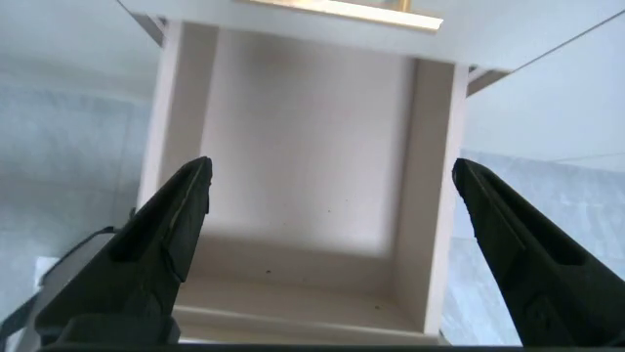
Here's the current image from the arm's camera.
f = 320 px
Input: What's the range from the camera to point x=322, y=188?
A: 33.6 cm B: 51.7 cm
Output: B
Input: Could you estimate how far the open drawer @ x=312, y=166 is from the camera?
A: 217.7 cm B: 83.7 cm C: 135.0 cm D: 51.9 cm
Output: D
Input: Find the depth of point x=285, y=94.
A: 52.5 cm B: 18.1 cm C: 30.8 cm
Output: A
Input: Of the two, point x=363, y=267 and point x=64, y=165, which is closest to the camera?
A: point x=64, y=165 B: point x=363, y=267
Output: B
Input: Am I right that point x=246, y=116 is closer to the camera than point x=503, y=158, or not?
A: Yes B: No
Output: A
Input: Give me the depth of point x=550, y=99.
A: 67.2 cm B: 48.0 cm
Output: B
